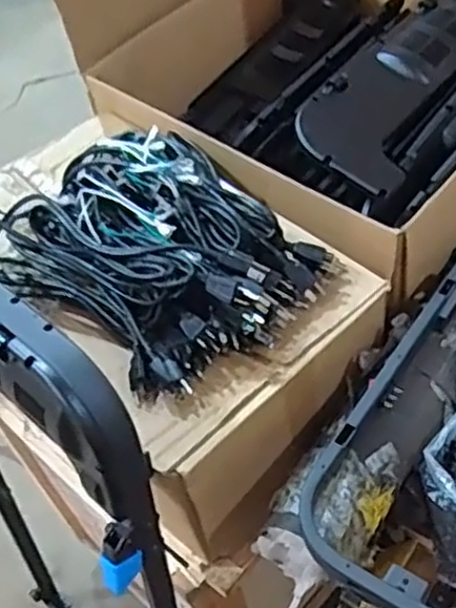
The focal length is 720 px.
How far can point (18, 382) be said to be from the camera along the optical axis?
2.150 ft

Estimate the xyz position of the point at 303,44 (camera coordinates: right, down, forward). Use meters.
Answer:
(0.136, -0.446, 1.322)

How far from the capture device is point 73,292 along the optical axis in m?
0.892

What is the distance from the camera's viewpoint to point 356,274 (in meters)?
0.857

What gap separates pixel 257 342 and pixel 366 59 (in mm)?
474

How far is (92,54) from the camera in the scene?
116.2cm

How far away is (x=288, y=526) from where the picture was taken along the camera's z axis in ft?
2.351

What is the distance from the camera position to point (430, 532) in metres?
0.818

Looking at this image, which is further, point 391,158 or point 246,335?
point 391,158

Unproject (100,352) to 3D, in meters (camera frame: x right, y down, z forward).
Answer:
(-0.142, 0.058, 0.843)

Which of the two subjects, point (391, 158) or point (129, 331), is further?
point (391, 158)

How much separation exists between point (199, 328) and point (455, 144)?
0.456 m

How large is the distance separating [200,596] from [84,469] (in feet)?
1.239

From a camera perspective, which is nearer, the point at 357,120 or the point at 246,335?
the point at 246,335

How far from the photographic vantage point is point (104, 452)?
0.652m

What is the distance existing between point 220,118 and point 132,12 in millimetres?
200

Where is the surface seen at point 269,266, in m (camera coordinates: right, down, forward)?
(0.048, -0.040, 0.815)

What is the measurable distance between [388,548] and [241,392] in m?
0.311

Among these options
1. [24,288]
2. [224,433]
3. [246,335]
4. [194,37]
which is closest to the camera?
[224,433]

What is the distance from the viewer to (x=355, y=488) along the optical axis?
0.735m

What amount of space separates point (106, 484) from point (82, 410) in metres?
0.079

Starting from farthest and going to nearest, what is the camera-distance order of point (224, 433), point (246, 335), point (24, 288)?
point (24, 288), point (246, 335), point (224, 433)

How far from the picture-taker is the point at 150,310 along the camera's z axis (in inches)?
31.71
